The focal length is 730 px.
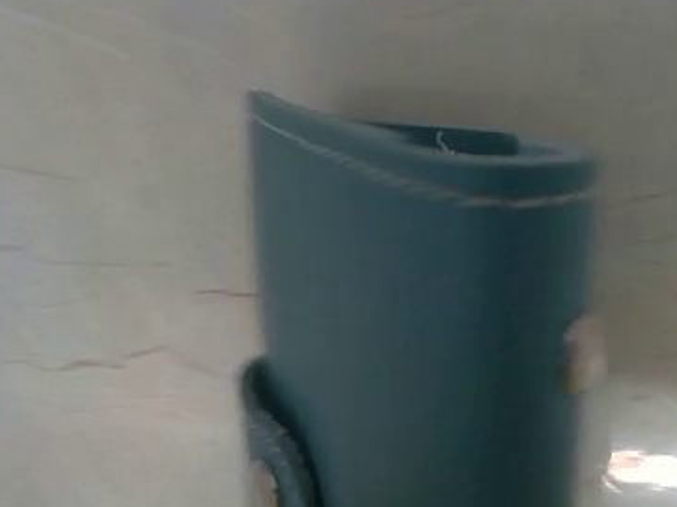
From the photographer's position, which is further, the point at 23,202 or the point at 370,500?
the point at 23,202

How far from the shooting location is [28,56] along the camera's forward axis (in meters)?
0.147

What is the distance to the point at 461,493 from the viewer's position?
82mm

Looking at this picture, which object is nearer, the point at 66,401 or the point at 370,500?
the point at 370,500

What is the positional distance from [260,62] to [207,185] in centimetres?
2.5

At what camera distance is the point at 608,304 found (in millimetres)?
113

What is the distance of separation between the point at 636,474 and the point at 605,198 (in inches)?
1.87

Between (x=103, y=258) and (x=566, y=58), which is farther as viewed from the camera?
(x=103, y=258)

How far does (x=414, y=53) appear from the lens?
0.116 meters

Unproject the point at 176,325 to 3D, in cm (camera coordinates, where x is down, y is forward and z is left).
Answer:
(1.4, 14.8, 3.2)

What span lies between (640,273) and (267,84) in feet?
0.226

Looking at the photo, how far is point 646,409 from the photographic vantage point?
114 millimetres

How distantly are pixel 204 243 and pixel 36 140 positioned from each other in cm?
4.0

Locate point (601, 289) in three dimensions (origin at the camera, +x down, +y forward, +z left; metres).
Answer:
(0.006, 0.113, -0.042)

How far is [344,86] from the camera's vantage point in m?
0.122

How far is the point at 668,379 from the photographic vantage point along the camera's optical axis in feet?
0.365

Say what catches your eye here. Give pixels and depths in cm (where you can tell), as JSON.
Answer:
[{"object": "snap", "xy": [269, 487]}, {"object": "slate-teal card holder", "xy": [420, 397], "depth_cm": 8.6}]

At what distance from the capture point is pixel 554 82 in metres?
0.109
